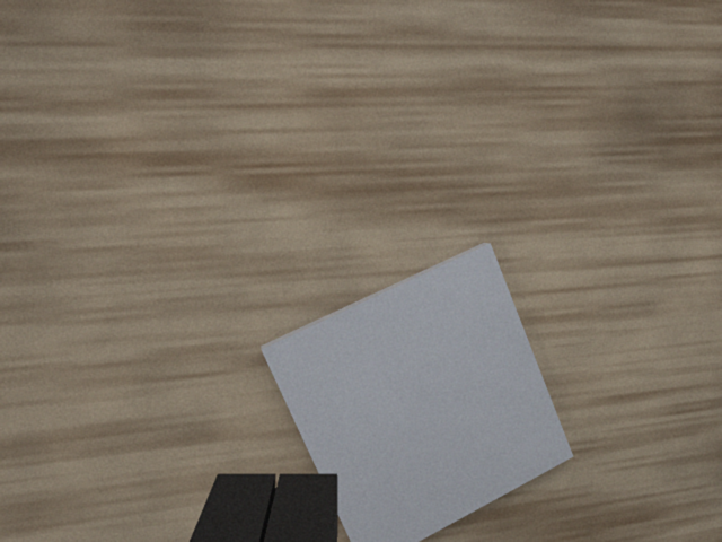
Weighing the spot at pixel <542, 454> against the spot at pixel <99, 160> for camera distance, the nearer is the spot at pixel <99, 160>.
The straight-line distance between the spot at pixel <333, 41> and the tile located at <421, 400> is 141 mm.
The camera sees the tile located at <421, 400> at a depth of 212 mm.
